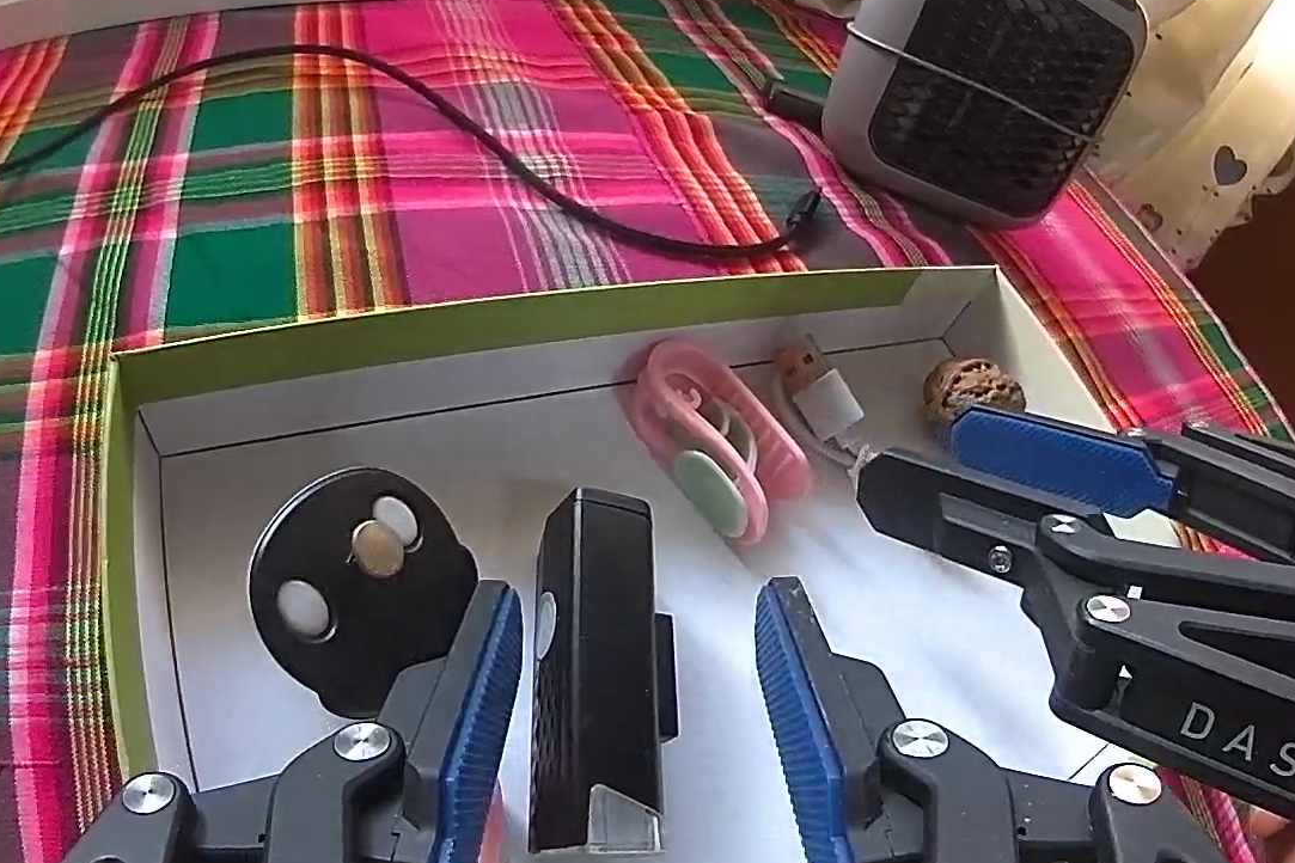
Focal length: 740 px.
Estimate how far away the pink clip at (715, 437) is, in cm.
17.4
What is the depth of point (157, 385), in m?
0.121
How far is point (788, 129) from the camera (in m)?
0.299
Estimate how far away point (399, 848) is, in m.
0.064
